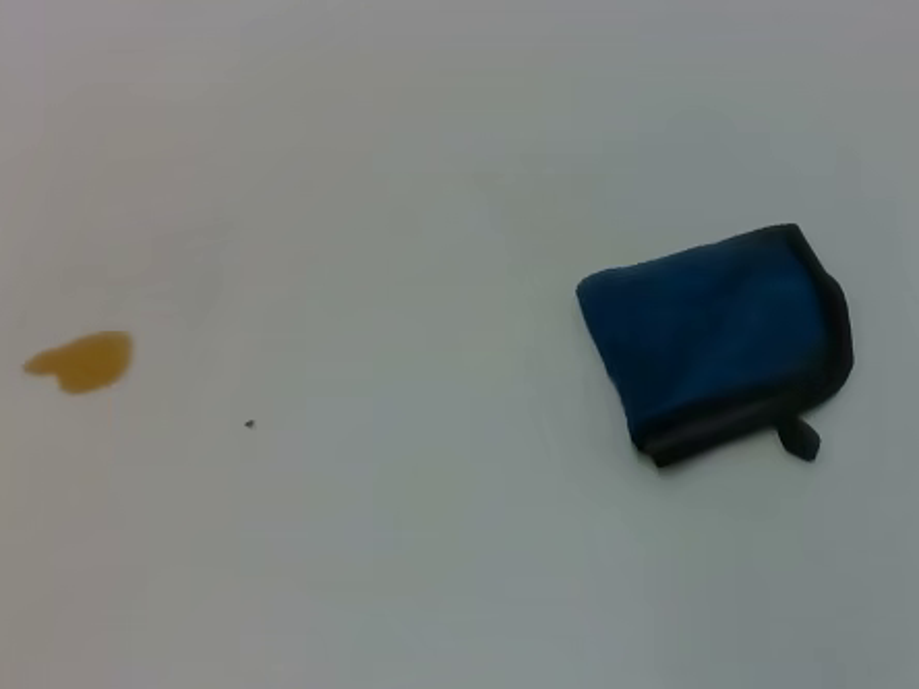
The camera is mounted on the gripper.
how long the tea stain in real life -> Approximately 0.044 m
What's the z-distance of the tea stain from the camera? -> Approximately 0.605 m
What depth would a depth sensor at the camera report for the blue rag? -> Approximately 0.571 m
